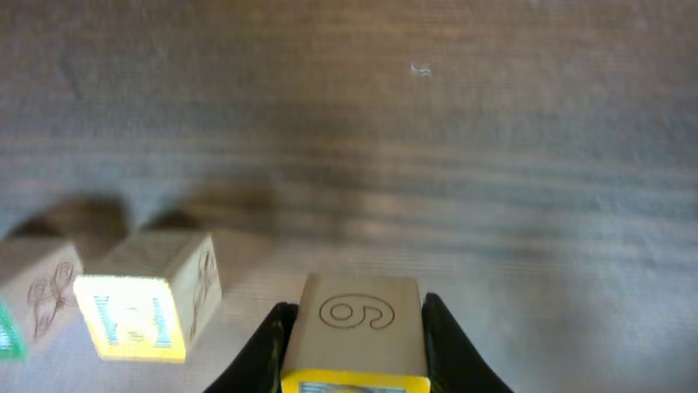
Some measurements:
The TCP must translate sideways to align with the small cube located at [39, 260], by 10.8 centimetres left.
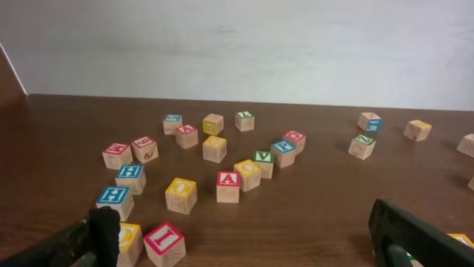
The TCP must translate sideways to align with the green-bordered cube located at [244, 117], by 1.4 centimetres right.
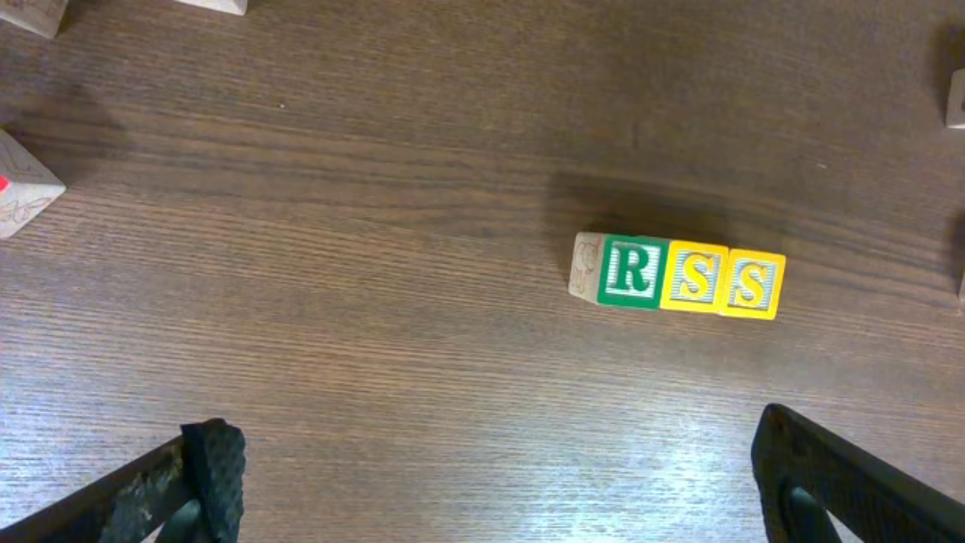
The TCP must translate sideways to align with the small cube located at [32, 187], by 15.6 centimetres left.
